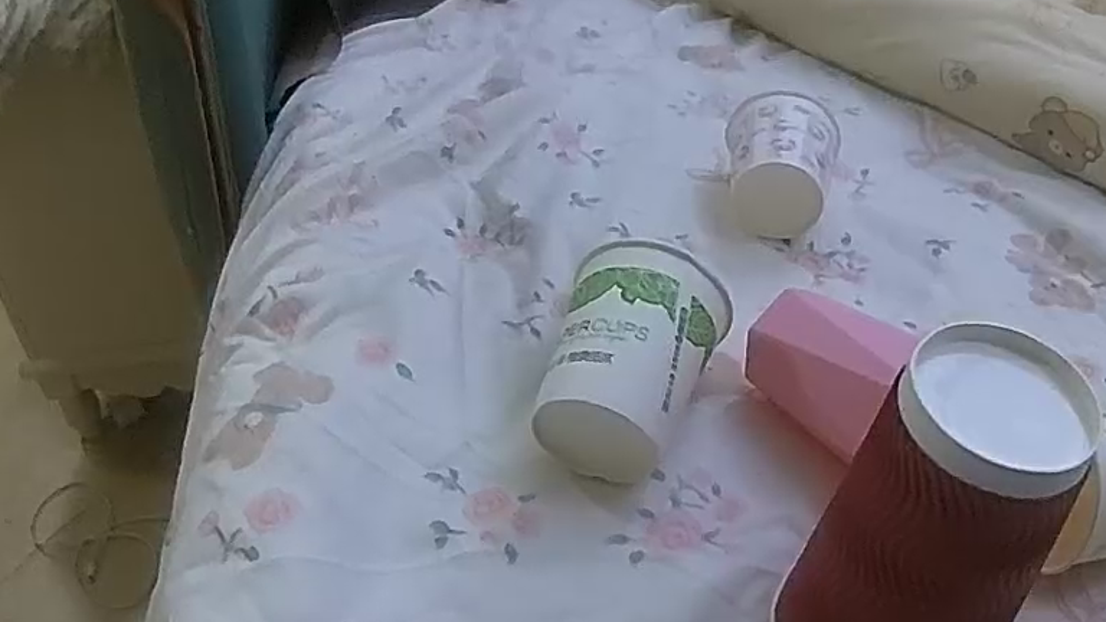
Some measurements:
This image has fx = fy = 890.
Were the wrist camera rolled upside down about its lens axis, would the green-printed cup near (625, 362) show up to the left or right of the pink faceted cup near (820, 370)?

right

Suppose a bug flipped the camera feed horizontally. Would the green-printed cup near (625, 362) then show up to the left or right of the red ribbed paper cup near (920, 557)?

right

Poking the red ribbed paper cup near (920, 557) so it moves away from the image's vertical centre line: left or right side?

left

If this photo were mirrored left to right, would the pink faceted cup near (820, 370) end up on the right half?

no

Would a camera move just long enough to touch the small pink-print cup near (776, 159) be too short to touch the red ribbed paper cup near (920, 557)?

no

